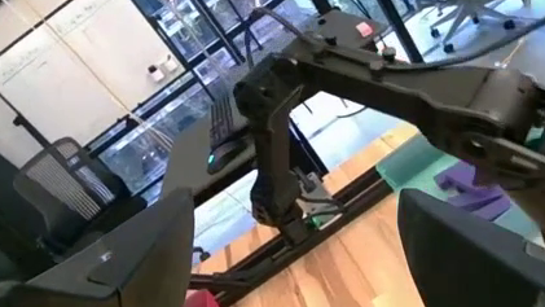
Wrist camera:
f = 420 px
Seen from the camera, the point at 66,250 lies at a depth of 237cm.
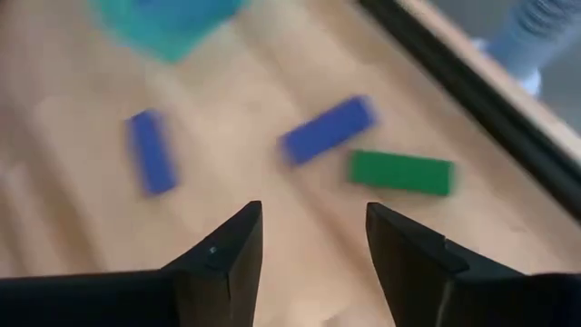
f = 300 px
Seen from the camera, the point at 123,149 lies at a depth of 28cm.
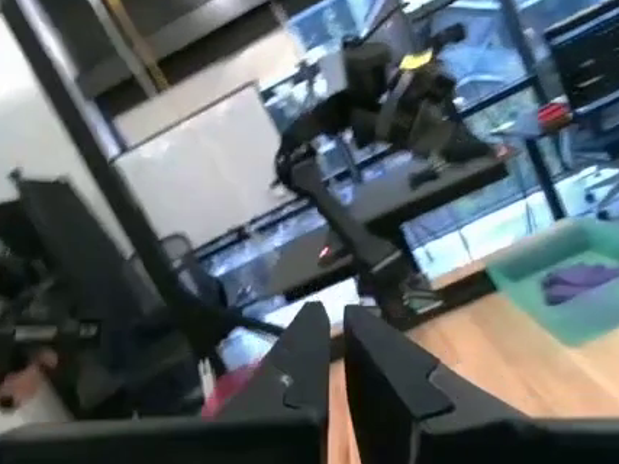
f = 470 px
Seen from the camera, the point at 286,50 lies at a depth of 355cm.
